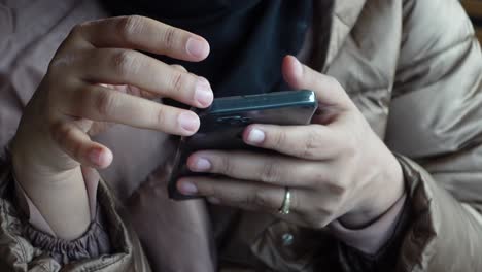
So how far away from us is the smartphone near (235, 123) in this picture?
22.0 inches
